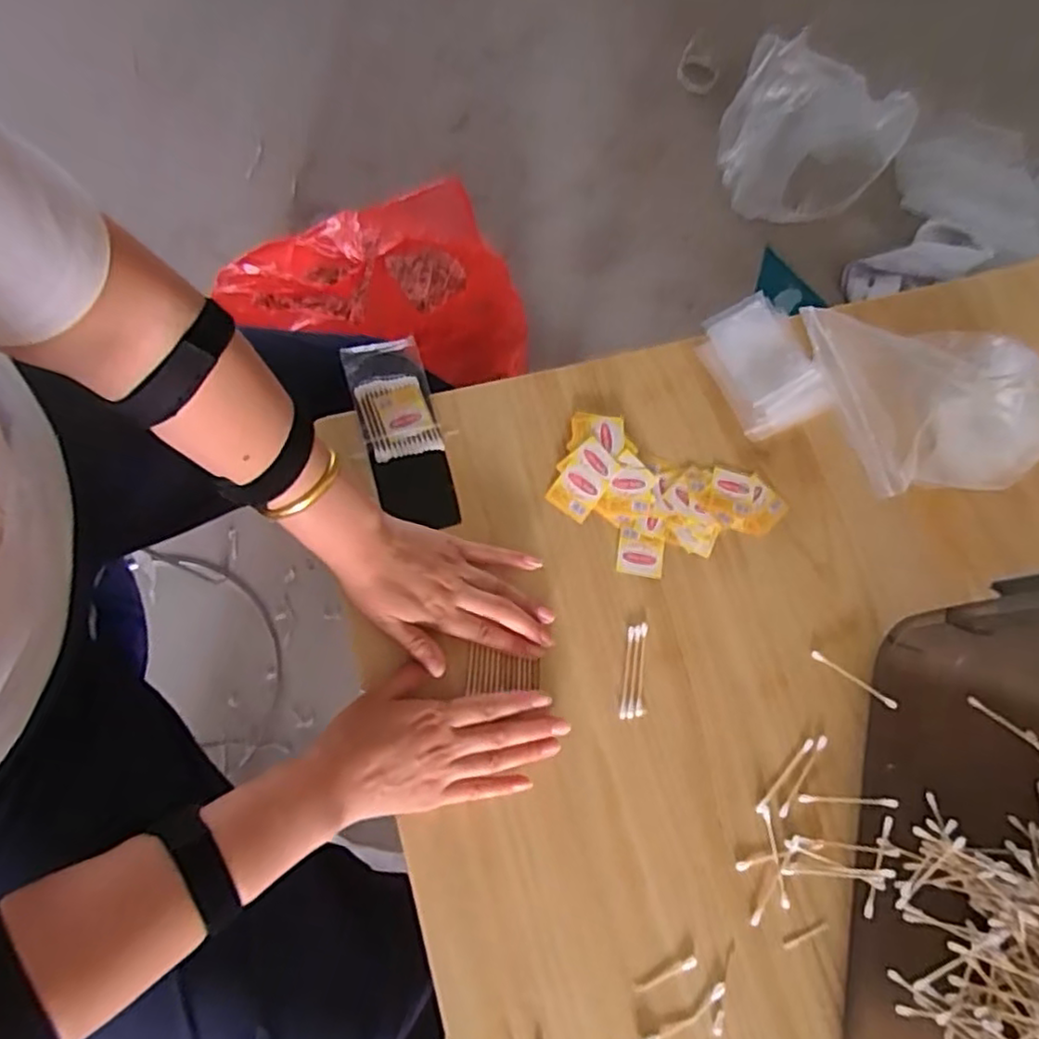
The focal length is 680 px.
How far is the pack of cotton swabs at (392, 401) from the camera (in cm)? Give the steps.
Endpoints: (377, 342), (406, 457)
Actual size: about 10.3 cm
Size in pixels = sqrt((406 - 377)^2 + (457 - 342)^2) = 119 px
Depth = focal length * actual size / size in pixels = 680 * 10.3 / 119 = 58.9 cm
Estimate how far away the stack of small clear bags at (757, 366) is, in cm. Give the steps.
Endpoints: (731, 307), (797, 425)
Actual size: about 12.3 cm
Size in pixels = sqrt((797 - 731)^2 + (425 - 307)^2) = 135 px
Depth = focal length * actual size / size in pixels = 680 * 12.3 / 135 = 62.0 cm
